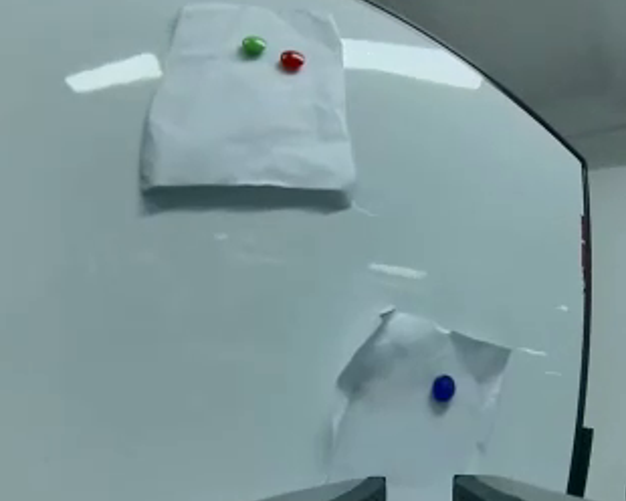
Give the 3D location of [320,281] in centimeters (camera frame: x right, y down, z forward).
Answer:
(0.6, 2.9, 29.4)

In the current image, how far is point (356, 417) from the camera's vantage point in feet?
0.822

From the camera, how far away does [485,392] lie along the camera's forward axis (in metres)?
0.281

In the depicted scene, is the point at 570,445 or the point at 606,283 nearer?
the point at 570,445

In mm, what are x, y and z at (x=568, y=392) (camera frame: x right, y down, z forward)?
(369, 200, 307)

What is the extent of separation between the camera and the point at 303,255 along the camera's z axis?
11.81 inches

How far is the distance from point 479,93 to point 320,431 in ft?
1.827

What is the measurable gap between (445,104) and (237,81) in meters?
0.285

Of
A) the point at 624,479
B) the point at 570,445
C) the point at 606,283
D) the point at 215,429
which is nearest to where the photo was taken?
the point at 215,429

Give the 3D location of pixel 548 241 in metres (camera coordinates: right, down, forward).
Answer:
(0.361, -0.033, 0.391)

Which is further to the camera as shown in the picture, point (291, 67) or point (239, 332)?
point (291, 67)

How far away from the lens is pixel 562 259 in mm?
388

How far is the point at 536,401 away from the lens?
11.51 inches

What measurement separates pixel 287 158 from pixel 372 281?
5.94 inches

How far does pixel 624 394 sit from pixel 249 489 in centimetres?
130.7

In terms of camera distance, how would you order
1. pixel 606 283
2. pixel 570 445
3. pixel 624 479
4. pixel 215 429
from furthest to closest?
pixel 606 283
pixel 624 479
pixel 570 445
pixel 215 429

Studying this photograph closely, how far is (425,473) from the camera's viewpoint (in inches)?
9.35

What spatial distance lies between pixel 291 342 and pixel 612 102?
8.367 feet

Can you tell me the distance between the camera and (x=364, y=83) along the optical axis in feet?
1.302

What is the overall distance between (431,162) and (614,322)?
3.942 ft

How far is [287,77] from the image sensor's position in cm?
37.0

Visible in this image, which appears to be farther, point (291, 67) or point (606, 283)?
point (606, 283)

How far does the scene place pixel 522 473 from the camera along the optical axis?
0.251m
